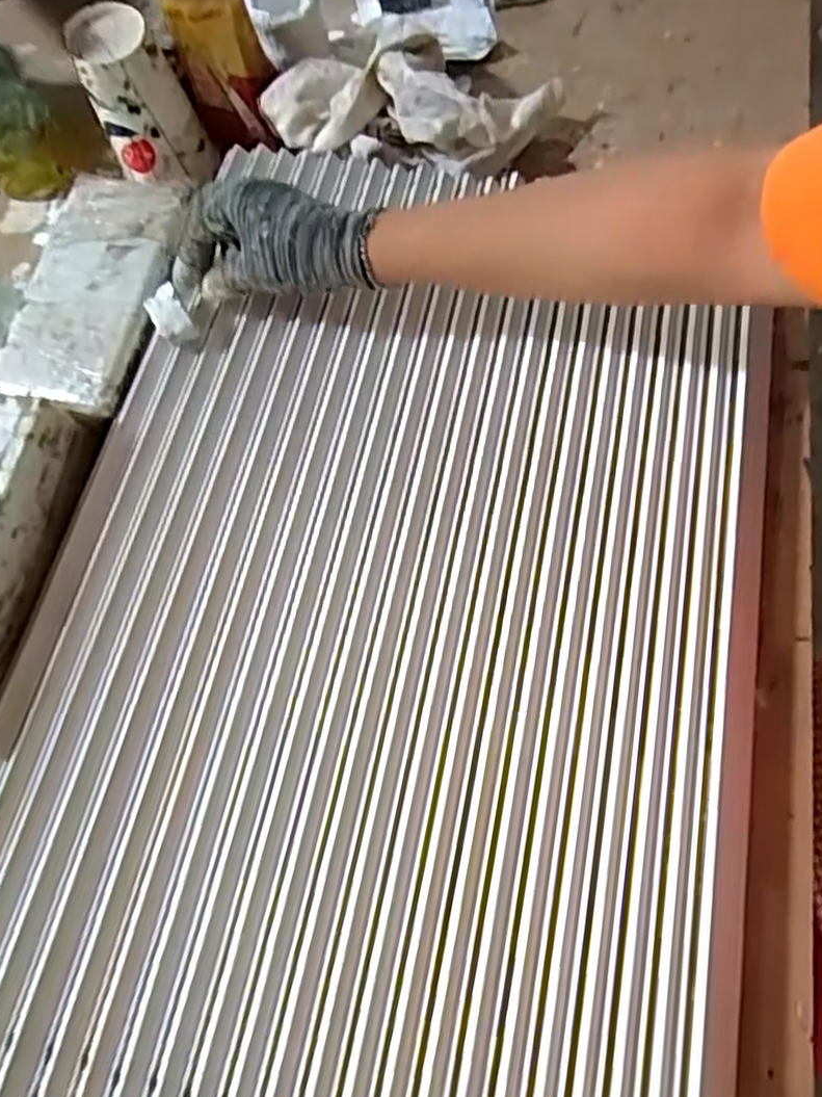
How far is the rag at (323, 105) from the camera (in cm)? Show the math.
Edges: (260, 104), (385, 104)
Actual size ≈ 10.2 cm
Apparent size = 385 − 260 = 125 px
Focal length ≈ 750 px
Distance = focal length × actual size / apparent size = 750 × 10.2 / 125 = 61.2 cm
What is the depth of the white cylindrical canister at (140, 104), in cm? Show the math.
Edges: (91, 4), (182, 185)
Actual size ≈ 16.3 cm
Apparent size = √((182 − 91)² + (185 − 4)²) = 203 px
Distance = focal length × actual size / apparent size = 750 × 16.3 / 203 = 60.2 cm
